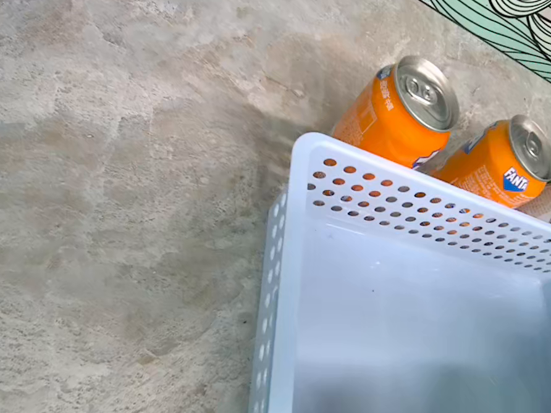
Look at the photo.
### Q: distance between the surface at (36, 73) and the surface at (350, 373)?
a) 26.7 cm
b) 16.1 cm
a)

### From the camera, how far is the surface at (63, 176)?
a) 3.5 cm
b) 7.0 cm
c) 13.9 cm
d) 27.7 cm
d)

### Distance of the surface at (5, 181) relative to the surface at (375, 398)?
a) 25.4 cm
b) 15.7 cm
a)

### 10 cm: is the surface at (392, 366) farther than that from the camera?
a) Yes
b) No
a)

### How far off is the surface at (5, 181) from whoever took this picture?
a) 2.7 cm
b) 26.6 cm
c) 12.5 cm
d) 5.9 cm
b)

### How far is the surface at (392, 366) away from the surface at (488, 328)?
a) 6.8 cm
b) 20.1 cm
c) 3.9 cm
d) 11.7 cm
d)

